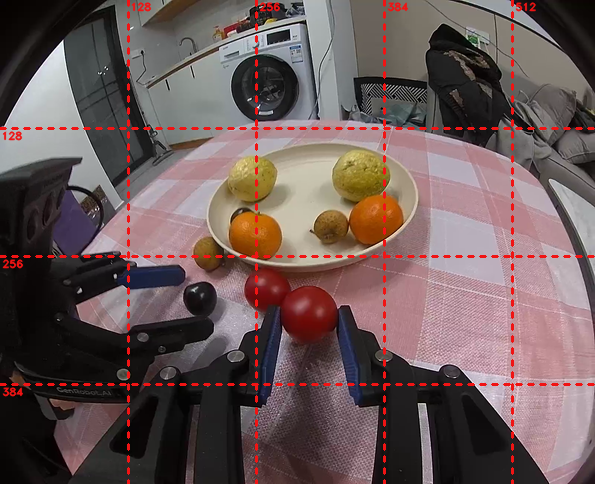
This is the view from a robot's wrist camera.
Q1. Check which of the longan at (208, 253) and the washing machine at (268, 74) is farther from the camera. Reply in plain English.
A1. The washing machine is deeper.

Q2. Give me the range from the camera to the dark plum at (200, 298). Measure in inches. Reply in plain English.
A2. Approximately 6 inches.

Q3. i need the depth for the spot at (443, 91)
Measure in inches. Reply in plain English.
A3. About 23 inches.

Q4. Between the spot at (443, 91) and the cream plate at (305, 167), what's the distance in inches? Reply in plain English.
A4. Roughly 32 inches in a straight line.

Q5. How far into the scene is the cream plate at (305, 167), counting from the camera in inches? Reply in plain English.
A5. The camera is 10 inches from the cream plate at (305, 167).

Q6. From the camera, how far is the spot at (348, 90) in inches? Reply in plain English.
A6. Looks like 46 inches.

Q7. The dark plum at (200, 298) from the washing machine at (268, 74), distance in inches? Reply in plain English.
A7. Approximately 64 inches.

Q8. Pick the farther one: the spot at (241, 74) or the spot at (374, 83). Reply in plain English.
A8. The spot at (374, 83), by depth.

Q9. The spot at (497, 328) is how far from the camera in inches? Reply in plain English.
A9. 4 inches or so.

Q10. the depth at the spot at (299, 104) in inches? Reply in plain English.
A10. Approximately 44 inches.

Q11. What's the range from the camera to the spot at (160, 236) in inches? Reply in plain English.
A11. It's about 9 inches away.

